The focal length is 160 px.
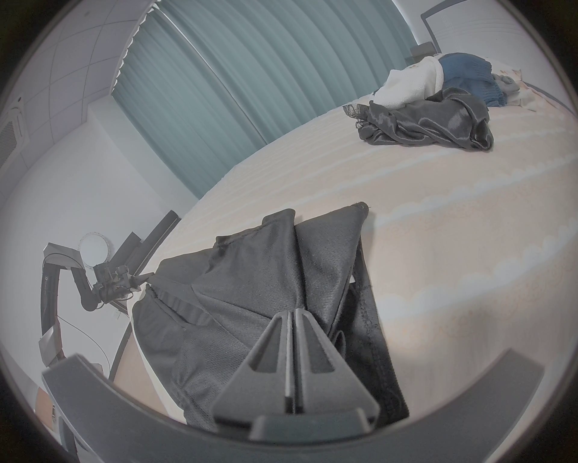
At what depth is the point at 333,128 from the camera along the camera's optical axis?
1.429 ft

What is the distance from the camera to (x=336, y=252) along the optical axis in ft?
0.356

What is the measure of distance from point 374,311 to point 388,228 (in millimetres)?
69

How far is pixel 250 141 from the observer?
4.909 feet

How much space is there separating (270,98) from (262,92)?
0.092 meters

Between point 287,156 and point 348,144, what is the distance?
229mm

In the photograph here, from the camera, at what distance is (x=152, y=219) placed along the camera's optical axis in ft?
5.873

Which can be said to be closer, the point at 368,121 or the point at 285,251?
the point at 285,251

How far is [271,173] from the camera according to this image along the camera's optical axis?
0.422 m

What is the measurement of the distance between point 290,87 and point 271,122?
1.234 ft

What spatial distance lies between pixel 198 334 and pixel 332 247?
0.160m

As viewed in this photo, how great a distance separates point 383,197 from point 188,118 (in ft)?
7.100

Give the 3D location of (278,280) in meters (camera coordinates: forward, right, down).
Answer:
(0.121, -0.009, 0.039)

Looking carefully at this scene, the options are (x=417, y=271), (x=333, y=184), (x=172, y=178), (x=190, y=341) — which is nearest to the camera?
(x=417, y=271)

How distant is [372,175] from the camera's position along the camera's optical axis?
0.568 feet

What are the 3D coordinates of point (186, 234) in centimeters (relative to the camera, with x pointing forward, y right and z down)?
(55.1, -40.7, 1.0)

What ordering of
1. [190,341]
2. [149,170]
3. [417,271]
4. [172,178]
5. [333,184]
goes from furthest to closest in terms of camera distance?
[172,178] → [149,170] → [333,184] → [190,341] → [417,271]

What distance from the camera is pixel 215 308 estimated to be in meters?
0.137

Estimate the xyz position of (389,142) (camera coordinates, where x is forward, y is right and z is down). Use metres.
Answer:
(0.196, 0.156, -0.138)

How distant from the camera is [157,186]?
1818 millimetres

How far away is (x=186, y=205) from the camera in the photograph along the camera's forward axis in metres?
2.251

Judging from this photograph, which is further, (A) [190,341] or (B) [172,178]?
(B) [172,178]

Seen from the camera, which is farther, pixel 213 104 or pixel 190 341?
pixel 213 104
